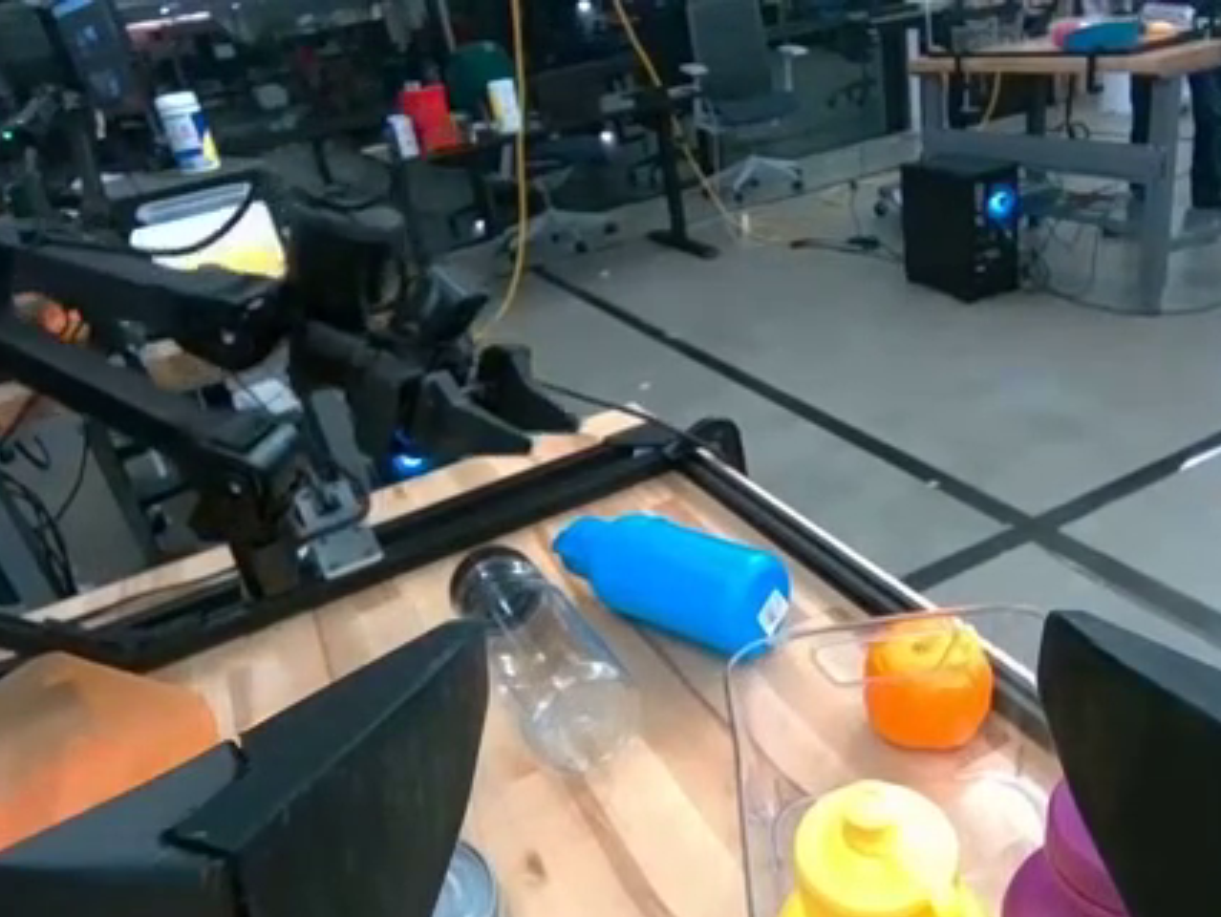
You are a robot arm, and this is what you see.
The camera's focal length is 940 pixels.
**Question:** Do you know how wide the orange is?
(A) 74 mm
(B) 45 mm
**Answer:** (A)

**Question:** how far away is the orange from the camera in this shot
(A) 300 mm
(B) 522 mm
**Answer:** (B)

